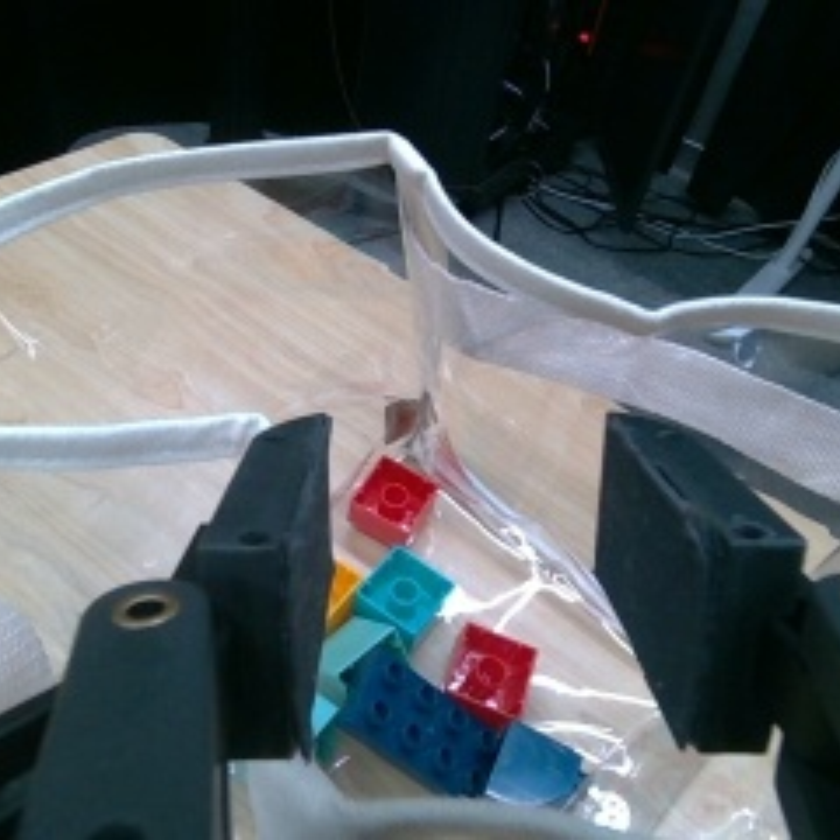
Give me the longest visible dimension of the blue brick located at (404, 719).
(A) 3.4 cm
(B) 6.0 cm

B

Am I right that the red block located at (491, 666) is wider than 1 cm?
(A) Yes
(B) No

A

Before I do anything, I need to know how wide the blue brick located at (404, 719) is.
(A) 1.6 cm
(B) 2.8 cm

B

